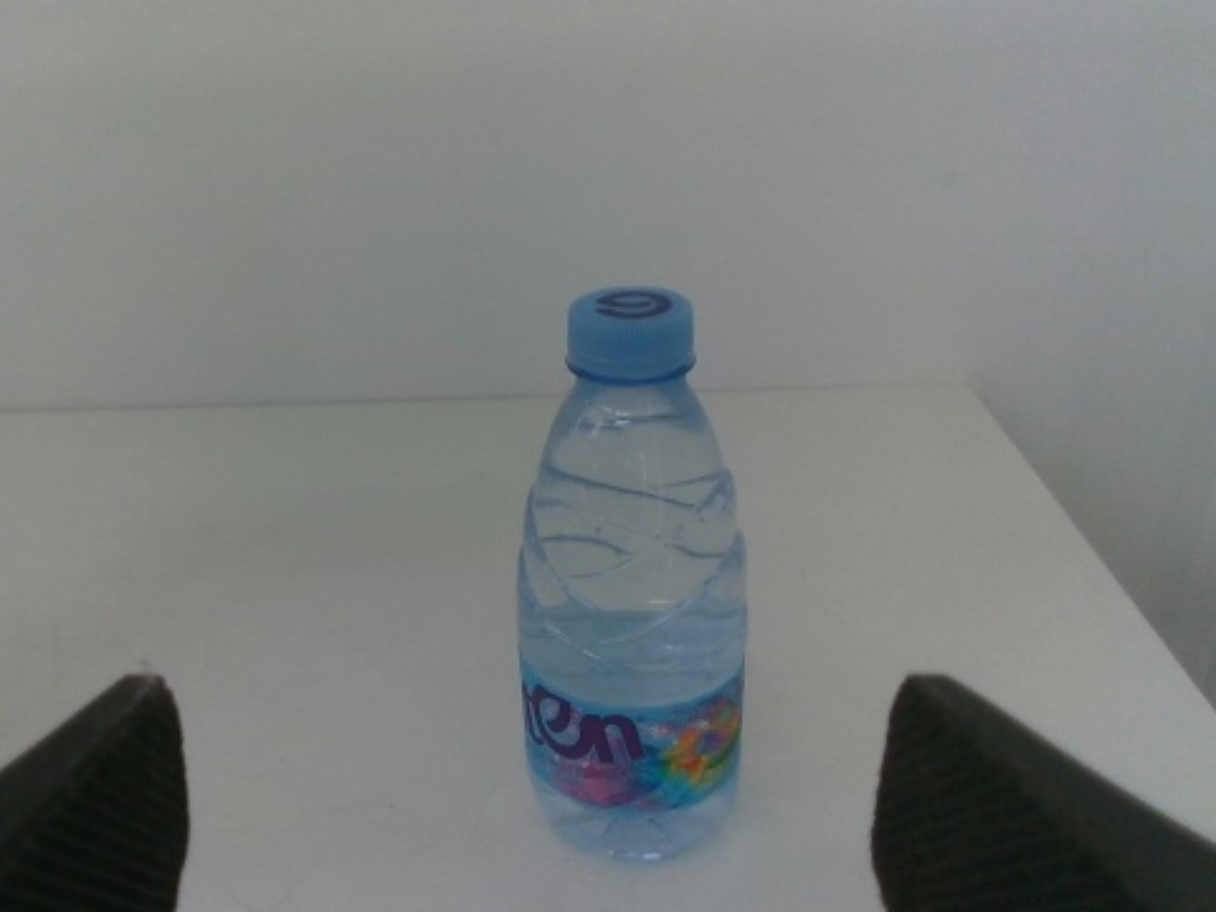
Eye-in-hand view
**i need the depth for the bottle @ [632, 568]
Roughly is fine.**
30 centimeters

**The bottle @ [632, 568] — how wide is it in reality? Roughly is fine.**
6 centimeters

**What is the true length of the bottle @ [632, 568], not its size in pixels? Roughly is fine.**
16 centimeters

